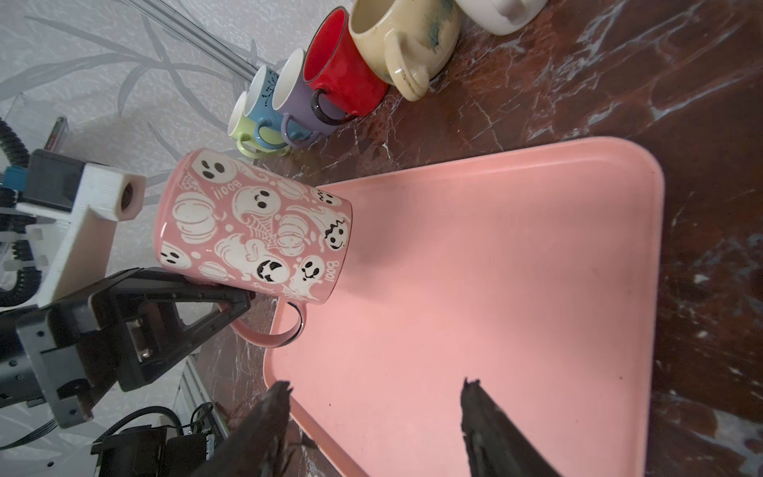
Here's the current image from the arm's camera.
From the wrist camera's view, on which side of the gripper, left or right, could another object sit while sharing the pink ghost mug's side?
left
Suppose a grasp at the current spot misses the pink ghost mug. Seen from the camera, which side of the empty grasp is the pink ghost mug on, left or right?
left
